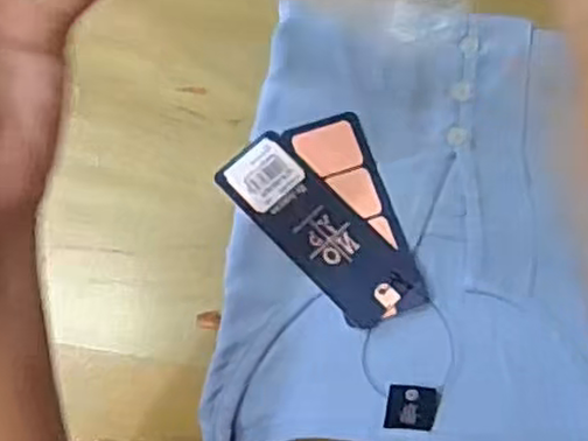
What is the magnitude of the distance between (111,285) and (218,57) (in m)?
0.153

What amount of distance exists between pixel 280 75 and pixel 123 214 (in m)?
0.121

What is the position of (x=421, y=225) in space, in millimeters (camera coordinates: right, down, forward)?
(70, 3, 437)

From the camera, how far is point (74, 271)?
0.456 metres

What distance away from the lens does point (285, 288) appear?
1.399 feet

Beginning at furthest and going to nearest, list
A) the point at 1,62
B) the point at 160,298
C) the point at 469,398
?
1. the point at 160,298
2. the point at 469,398
3. the point at 1,62

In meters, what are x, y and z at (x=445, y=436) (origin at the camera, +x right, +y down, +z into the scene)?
(0.079, 0.113, 0.415)

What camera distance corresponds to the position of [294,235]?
0.436 m

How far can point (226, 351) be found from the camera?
16.59 inches

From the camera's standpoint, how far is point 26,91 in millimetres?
255

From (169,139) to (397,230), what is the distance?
0.149 metres

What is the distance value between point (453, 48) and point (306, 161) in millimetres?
118

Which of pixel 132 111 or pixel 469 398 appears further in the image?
pixel 132 111

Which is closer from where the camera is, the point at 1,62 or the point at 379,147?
the point at 1,62

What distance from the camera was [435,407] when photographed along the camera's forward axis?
0.414 m

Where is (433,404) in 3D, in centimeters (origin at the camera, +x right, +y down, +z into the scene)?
(7.2, 9.5, 41.2)

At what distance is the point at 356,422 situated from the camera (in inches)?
16.48

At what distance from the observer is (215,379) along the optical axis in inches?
16.55

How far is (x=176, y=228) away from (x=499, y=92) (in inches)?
8.13

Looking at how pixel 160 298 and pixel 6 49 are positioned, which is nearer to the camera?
pixel 6 49

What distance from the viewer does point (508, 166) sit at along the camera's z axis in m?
0.451

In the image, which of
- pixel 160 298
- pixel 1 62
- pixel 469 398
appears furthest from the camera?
pixel 160 298
